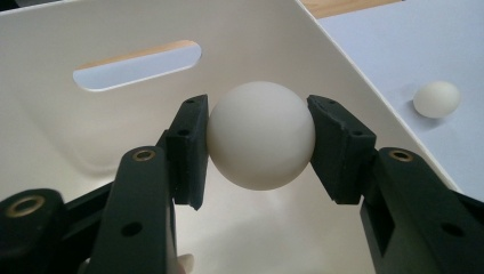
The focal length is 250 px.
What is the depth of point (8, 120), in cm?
14.7
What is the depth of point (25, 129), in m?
0.16
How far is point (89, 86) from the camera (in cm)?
27.4
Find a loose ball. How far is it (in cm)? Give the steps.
Position in the image: (436, 98)
Opposite edges: (437, 81), (437, 118)
Size in pixels = 118 - 81 = 37 px
Real size ≈ 3.9 cm
Distance = focal length · real size / size in pixels = 250 · 3.9 / 37 = 26.4 cm
